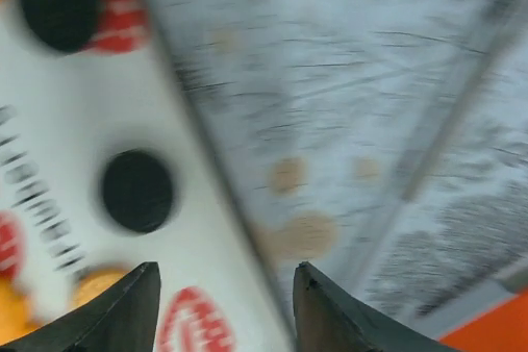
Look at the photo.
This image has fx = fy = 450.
**Question:** To bring the black cookie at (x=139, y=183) within the gripper's grasp, should the gripper travel toward the camera image's left side?
**Answer:** Yes

**Question:** Suppose a robot drags the black cookie a little to the left. Relative to the image, is that toward the centre or away from the centre?
**Answer:** Away from the centre

